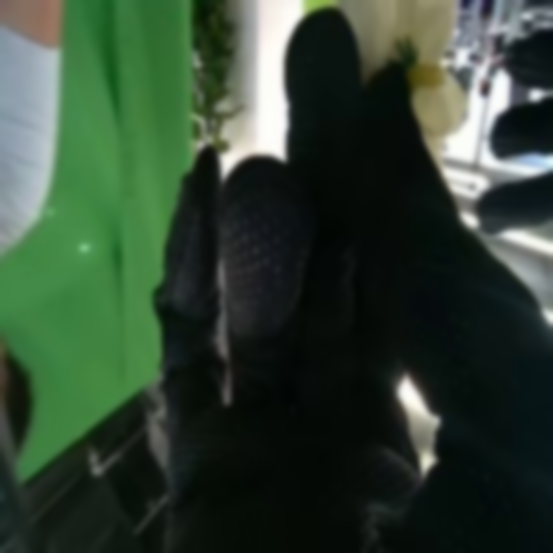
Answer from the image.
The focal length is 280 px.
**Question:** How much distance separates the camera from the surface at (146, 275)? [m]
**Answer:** 1.30

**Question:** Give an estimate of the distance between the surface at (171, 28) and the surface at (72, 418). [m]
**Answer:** 1.05

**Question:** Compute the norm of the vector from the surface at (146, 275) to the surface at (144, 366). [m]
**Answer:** 0.29

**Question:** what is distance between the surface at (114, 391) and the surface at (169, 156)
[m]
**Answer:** 0.69

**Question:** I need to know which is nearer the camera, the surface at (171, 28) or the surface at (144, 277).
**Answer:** surface at (171, 28)

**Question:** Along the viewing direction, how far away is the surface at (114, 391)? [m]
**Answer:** 1.34

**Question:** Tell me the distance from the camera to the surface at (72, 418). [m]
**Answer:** 1.24

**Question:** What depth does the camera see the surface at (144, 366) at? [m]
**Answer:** 1.41

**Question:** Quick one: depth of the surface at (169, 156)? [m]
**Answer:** 1.23

